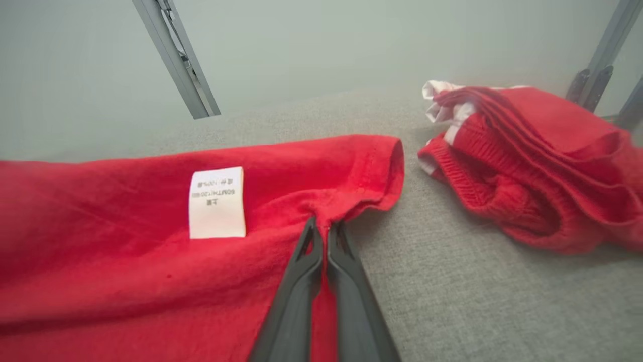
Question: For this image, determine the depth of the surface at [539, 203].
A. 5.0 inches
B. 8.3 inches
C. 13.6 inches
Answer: A.

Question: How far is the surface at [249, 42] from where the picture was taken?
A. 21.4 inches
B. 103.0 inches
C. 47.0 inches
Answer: A.

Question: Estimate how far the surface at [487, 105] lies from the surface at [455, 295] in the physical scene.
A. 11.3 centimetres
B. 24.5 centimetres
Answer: A.

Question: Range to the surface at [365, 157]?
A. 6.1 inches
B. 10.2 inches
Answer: A.

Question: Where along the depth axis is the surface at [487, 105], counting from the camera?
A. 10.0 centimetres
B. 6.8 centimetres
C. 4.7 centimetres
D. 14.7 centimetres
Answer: D.

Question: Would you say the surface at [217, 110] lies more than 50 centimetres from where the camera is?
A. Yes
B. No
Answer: A.

